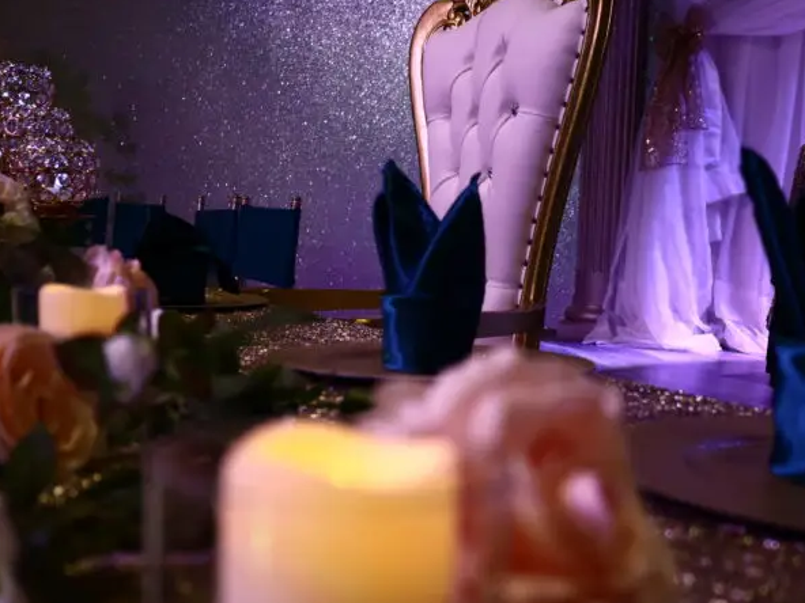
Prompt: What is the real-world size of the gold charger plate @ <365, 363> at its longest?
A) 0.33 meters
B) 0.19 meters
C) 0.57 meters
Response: A

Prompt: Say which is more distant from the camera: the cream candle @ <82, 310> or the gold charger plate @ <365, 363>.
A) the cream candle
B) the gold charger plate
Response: B

